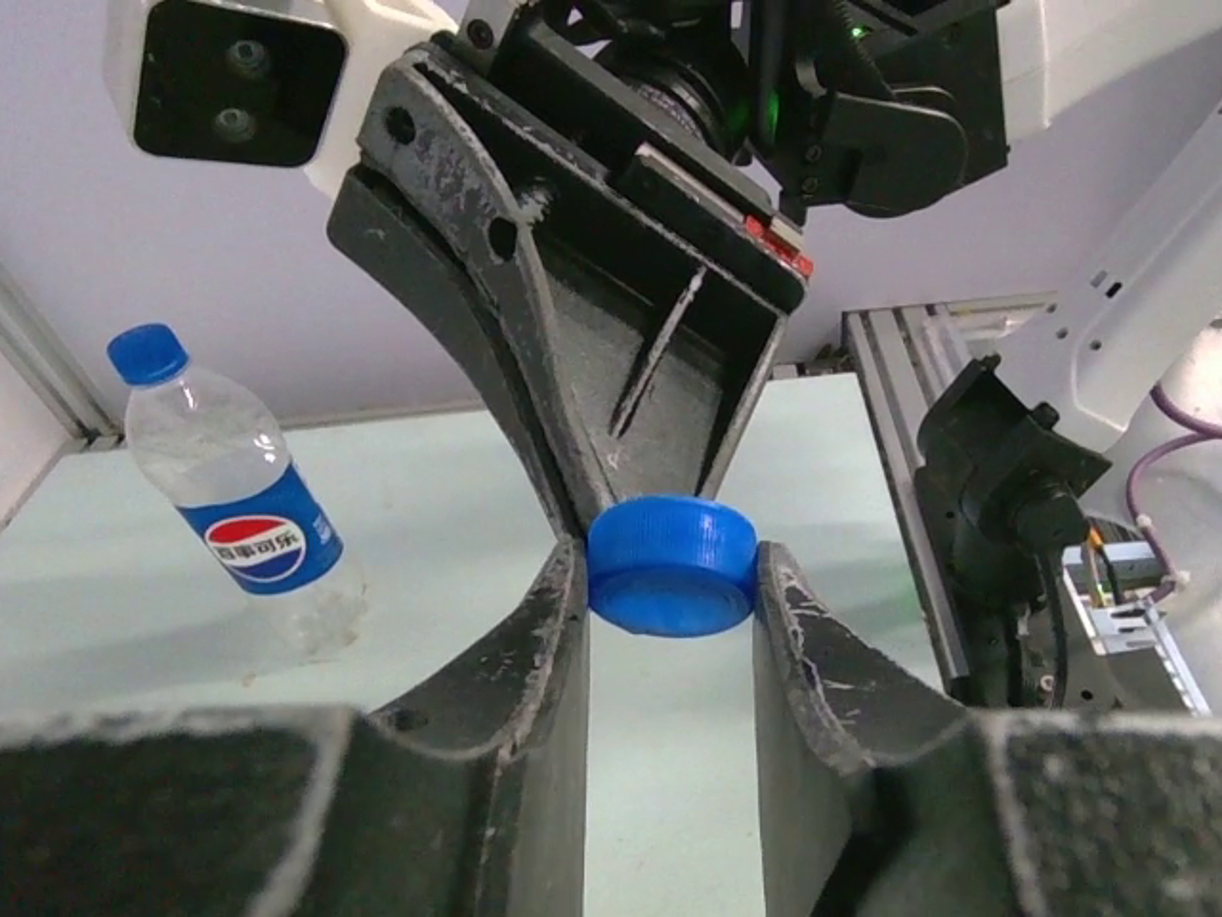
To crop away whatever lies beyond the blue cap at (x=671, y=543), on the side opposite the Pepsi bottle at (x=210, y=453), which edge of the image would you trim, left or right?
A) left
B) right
B)
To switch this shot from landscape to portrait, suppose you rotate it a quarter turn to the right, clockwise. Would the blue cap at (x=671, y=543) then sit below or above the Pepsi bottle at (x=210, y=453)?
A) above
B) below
B)
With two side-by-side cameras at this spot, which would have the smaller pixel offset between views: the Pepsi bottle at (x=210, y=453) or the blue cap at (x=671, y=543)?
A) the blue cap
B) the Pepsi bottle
B)
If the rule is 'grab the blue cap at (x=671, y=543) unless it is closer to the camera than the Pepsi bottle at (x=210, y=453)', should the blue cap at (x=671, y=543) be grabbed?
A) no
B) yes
A)
